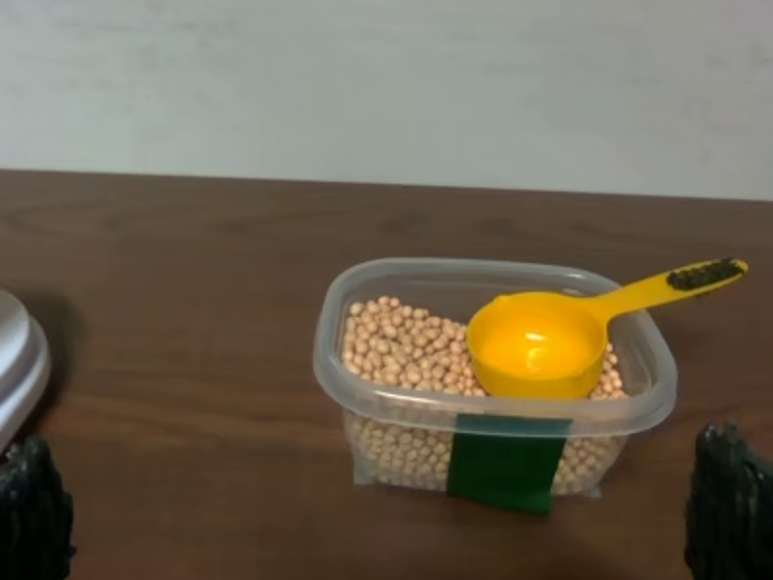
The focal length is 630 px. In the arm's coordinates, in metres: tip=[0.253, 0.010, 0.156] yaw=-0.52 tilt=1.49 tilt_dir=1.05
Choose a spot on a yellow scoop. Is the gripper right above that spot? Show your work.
Yellow scoop: pixel (536, 337)
Going straight down, the gripper lands: below the image
Offset right in the image: about 0.080 m
Offset up in the image: about 0.180 m
Image right, in the arm's axes = (cos(yaw), sin(yaw)) = (cos(-0.52), sin(-0.52)) = (0.868, -0.497)
Image up, in the arm's axes = (-sin(yaw), cos(yaw)) = (0.497, 0.868)
Move = offset right * image right + offset up * image up = 0.080 * (0.868, -0.497) + 0.180 * (0.497, 0.868) = (0.159, 0.116) m
Target = tip + move = (0.253, 0.010) + (0.159, 0.116) = (0.412, 0.126) m
Distance to move = sqrt(0.159^2 + 0.116^2) = 0.197 m
Lined up (within 0.02 m)? 0.197 >= 0.02, so no
